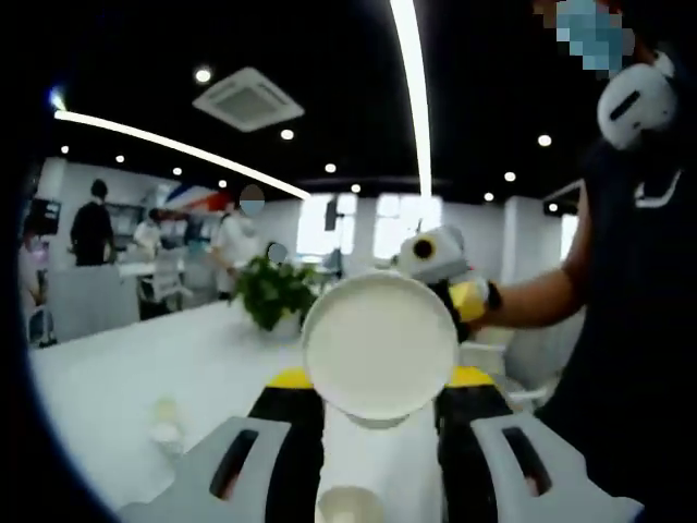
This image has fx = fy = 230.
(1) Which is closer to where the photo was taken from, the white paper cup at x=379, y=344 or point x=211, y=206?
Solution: the white paper cup at x=379, y=344
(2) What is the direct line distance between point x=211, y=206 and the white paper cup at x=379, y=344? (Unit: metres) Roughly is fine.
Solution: 6.09 metres
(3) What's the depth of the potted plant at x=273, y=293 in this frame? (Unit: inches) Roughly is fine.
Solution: 27 inches
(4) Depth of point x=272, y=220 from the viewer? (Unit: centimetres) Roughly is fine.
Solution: 602 centimetres
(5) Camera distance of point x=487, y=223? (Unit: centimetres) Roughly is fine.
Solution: 495 centimetres
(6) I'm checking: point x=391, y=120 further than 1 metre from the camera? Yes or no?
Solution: yes
